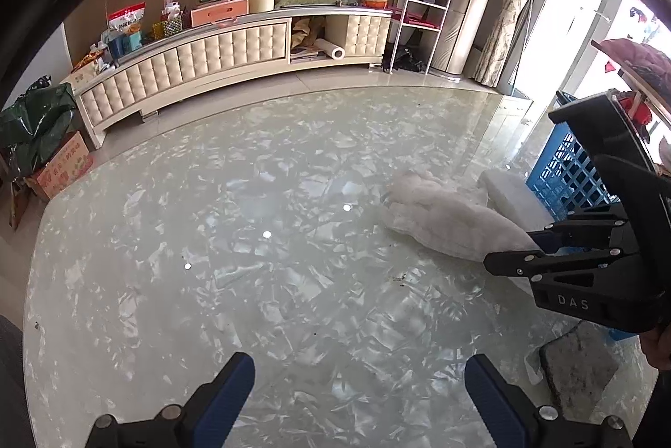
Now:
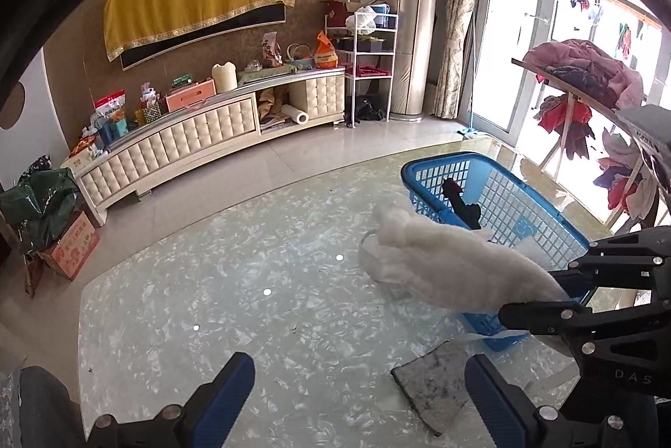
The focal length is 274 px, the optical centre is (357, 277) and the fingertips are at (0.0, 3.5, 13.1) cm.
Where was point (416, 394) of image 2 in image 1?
[561, 386]
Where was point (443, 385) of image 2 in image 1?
[583, 376]
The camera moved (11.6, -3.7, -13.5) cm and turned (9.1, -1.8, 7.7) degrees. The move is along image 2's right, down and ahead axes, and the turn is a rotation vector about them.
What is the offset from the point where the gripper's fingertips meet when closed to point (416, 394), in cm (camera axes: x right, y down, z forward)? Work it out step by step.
In image 1: (561, 386)
Lens distortion: too large to triangulate
Depth by eye ≈ 27.4 cm
Right of the camera ≈ 6.4 cm
Down from the camera ≈ 12.8 cm
Offset = (right, down, depth) − fingertips = (6.4, 12.8, 27.4) − (0.0, 3.5, 13.1) = (6.4, 9.3, 14.3) cm
Would closing now pinch that exact spot? no
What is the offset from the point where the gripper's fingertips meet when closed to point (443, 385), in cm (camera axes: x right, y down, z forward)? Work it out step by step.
In image 1: (583, 376)
Lens distortion: too large to triangulate
Depth by eye ≈ 28.2 cm
Right of the camera ≈ 9.7 cm
Down from the camera ≈ 12.2 cm
Offset = (right, down, depth) − fingertips = (9.7, 12.2, 28.2) − (0.0, 3.5, 13.1) = (9.7, 8.7, 15.1) cm
Would closing now pinch that exact spot? no
